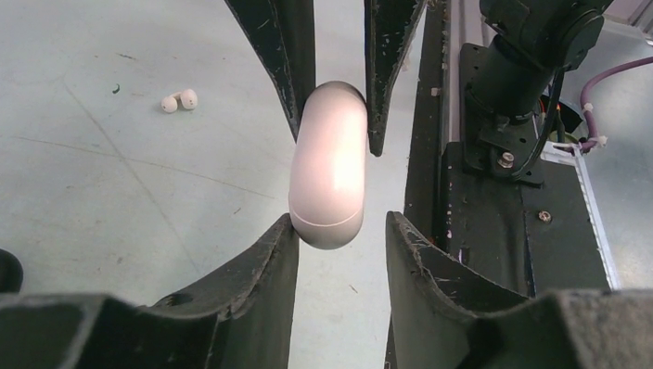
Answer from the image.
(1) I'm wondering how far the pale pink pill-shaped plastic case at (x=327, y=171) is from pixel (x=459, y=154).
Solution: approx. 246 millimeters
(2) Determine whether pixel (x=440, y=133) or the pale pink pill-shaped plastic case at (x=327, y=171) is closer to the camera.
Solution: the pale pink pill-shaped plastic case at (x=327, y=171)
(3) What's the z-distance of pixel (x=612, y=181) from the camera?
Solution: approx. 344 millimeters
